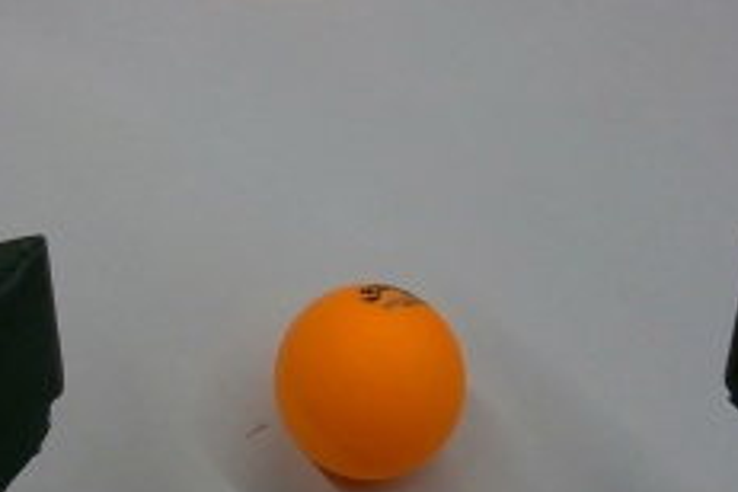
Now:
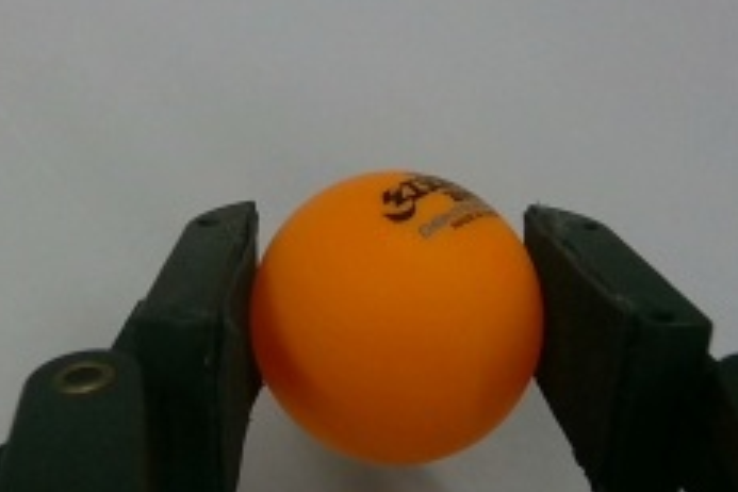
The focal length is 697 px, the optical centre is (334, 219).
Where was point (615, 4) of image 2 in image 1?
[559, 137]
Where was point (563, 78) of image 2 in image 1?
[522, 189]
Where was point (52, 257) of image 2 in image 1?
[101, 312]
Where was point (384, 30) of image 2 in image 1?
[375, 151]
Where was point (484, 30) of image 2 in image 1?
[455, 153]
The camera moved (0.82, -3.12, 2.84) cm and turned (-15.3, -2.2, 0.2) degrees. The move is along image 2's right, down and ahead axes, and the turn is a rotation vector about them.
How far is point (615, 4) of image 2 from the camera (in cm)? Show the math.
Same point in image 1: (559, 137)
Lens distortion: small
With the camera's turn undone = (559, 137) rotated by (15.3, 2.2, -0.2) degrees = (606, -66)
Disparity in y = -66 - 4 = -70 px
Pixels from centre = -66 - 219 = -285 px
Depth = (focal length × move down - pixels from centre × move ahead) / disparity = (697 × (-3.12) - (-285) × 2.84) / (-70) = (-2174.64 - (-809.4)) / (-70) = -1365.24 / (-70) = 19.5 cm
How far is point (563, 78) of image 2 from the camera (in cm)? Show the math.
Same point in image 1: (522, 189)
Lens distortion: small
With the camera's turn undone = (522, 189) rotated by (15.3, 2.2, -0.2) degrees = (561, -7)
Disparity in y = -7 - 78 = -85 px
Pixels from centre = -7 - 219 = -226 px
Depth = (focal length × move down - pixels from centre × move ahead) / disparity = (697 × (-3.12) - (-226) × 2.84) / (-85) = (-2174.64 - (-641.84)) / (-85) = -1532.8 / (-85) = 18.0 cm
